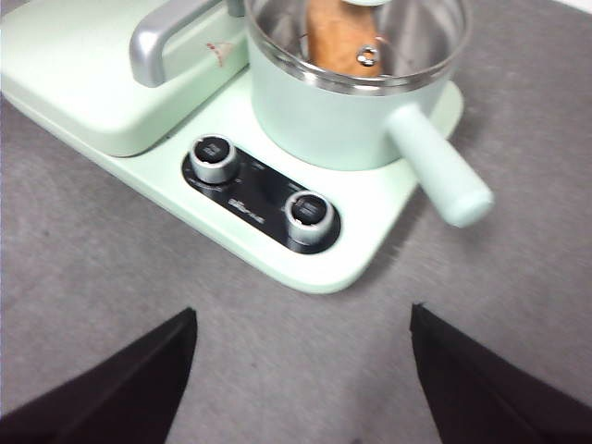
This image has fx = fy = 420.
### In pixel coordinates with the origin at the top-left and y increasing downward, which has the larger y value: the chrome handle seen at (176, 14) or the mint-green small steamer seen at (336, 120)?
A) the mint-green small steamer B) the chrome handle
A) the mint-green small steamer

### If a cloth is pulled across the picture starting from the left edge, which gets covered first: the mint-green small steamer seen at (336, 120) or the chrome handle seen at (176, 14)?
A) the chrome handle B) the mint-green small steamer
A) the chrome handle

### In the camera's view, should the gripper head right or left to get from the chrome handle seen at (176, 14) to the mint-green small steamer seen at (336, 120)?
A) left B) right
B) right

